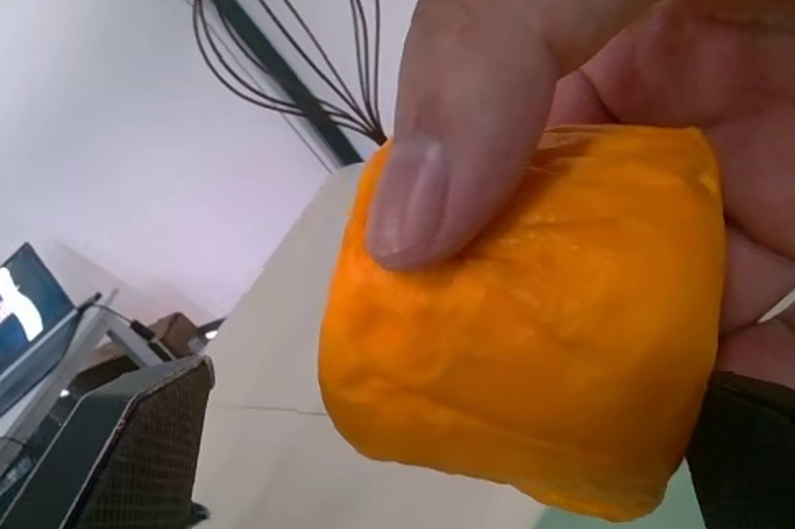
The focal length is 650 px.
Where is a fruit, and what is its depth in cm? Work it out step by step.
Position in the image: (533, 324)
Endpoints: (342, 247), (717, 341)
Apparent size = sqrt((717 - 342)^2 + (341 - 247)^2) = 387 px
Physical size ≈ 5.2 cm
Depth = focal length * physical size / apparent size = 650 * 5.2 / 387 = 8.7 cm
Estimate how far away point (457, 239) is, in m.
0.081
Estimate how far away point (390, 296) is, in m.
0.088
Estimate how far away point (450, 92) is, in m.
0.077
